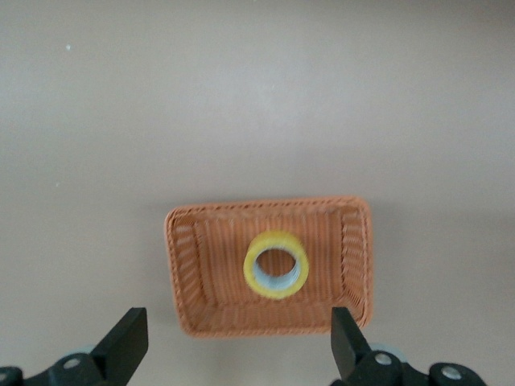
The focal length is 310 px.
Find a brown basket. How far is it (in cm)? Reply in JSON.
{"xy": [210, 236], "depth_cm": 57.9}
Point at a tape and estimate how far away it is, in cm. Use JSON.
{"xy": [274, 287], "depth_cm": 55.2}
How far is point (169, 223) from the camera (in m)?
0.516
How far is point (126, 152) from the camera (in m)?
0.563
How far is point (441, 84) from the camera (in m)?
0.528
